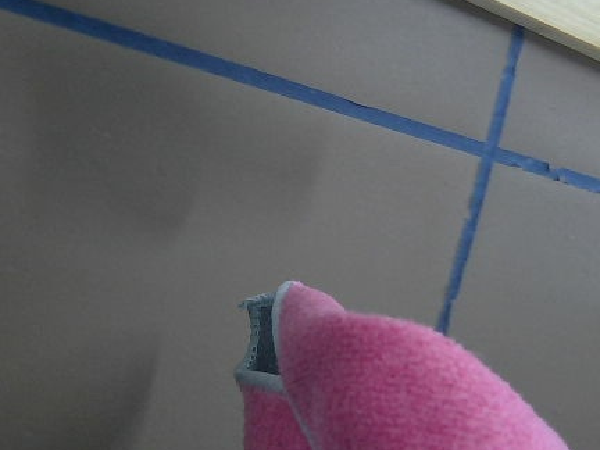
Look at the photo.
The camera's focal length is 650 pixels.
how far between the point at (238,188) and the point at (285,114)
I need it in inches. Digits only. 2.1
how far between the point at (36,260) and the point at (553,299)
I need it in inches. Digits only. 13.1
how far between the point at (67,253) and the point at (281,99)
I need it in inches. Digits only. 5.8
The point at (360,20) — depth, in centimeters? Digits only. 39.4
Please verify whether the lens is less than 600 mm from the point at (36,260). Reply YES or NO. YES
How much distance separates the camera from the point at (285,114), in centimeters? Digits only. 38.8
